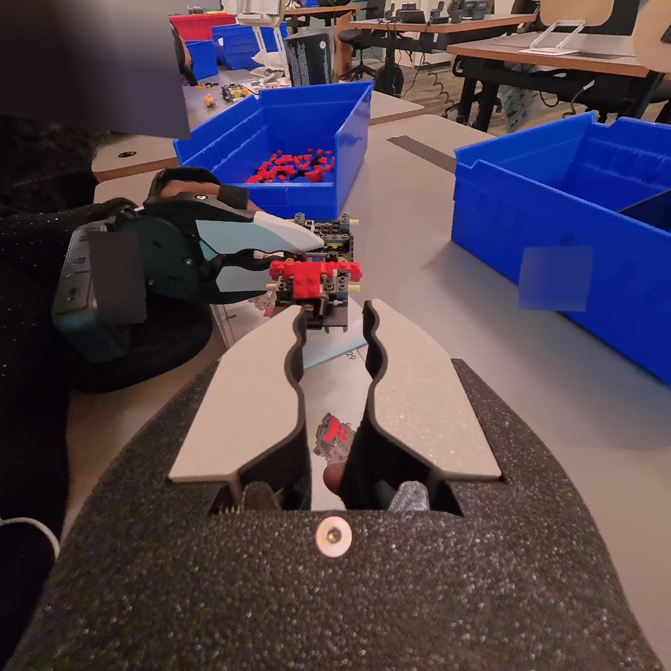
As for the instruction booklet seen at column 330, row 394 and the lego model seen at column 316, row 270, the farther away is the instruction booklet.
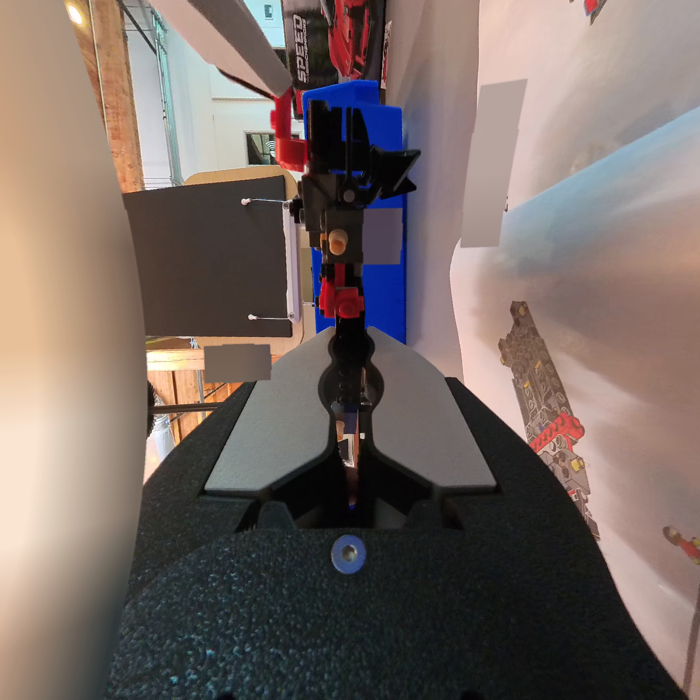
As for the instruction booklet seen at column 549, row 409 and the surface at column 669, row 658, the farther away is the instruction booklet seen at column 549, row 409.
